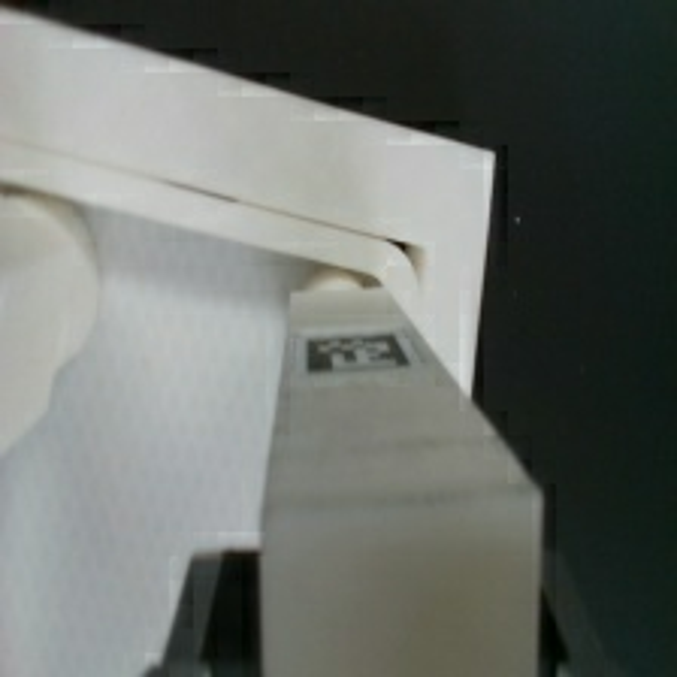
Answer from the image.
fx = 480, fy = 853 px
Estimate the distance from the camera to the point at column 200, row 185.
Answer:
5.9 inches
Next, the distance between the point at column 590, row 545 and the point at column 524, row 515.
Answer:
6.8 inches
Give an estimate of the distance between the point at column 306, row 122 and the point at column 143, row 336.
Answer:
3.1 inches
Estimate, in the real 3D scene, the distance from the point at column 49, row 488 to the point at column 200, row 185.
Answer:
3.7 inches
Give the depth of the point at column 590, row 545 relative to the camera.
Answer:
8.1 inches
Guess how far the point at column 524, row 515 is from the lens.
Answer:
2.4 inches
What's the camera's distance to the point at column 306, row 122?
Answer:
6.0 inches
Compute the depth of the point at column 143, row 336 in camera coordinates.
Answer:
7.0 inches
